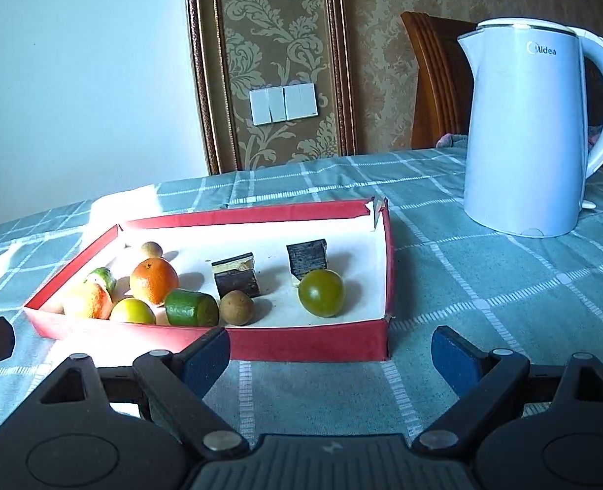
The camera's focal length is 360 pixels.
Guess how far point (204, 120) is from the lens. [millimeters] 824 millimeters
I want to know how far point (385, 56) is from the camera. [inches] 39.2 inches
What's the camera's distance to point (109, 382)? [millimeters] 82 millimeters
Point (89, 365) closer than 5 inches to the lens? Yes
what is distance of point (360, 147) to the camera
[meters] 1.075 meters
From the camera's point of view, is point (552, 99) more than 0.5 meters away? No
